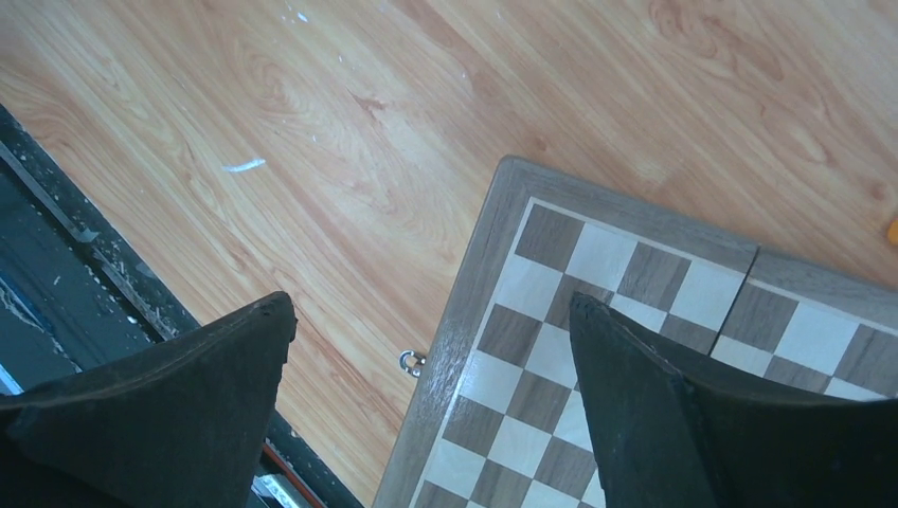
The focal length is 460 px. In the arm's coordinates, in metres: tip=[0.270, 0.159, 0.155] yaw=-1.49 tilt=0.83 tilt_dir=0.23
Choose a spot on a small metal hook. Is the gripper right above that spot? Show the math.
Small metal hook: pixel (413, 369)
Where the gripper would land: (468, 269)
Offset right in the picture ≈ -0.040 m
Offset up in the picture ≈ -0.071 m
Picture right, in the arm's axes = (cos(yaw), sin(yaw)) = (cos(-1.49), sin(-1.49)) = (0.081, -0.997)
Picture up, in the arm's axes = (-sin(yaw), cos(yaw)) = (0.997, 0.081)
Move = offset right × picture right + offset up × picture up = -0.040 × (0.081, -0.997) + (-0.071) × (0.997, 0.081) = (-0.074, 0.034) m
Target = tip + move = (0.270, 0.159) + (-0.074, 0.034) = (0.196, 0.193) m
Length of the move = √((-0.074)² + 0.034²) = 0.081 m
Lined up (within 0.02 m)? 0.081 ≥ 0.02, so no
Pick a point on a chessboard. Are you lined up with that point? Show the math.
Chessboard: pixel (787, 320)
Where the gripper would land: (468, 269)
Offset right in the picture ≈ 0.170 m
Offset up in the picture ≈ -0.025 m
Picture right, in the arm's axes = (cos(yaw), sin(yaw)) = (cos(-1.49), sin(-1.49)) = (0.081, -0.997)
Picture up, in the arm's axes = (-sin(yaw), cos(yaw)) = (0.997, 0.081)
Move = offset right × picture right + offset up × picture up = 0.170 × (0.081, -0.997) + (-0.025) × (0.997, 0.081) = (-0.011, -0.172) m
Target = tip + move = (0.270, 0.159) + (-0.011, -0.172) = (0.259, -0.013) m
Length of the move = √((-0.011)² + (-0.172)²) = 0.172 m
Lined up (within 0.02 m)? 0.172 ≥ 0.02, so no
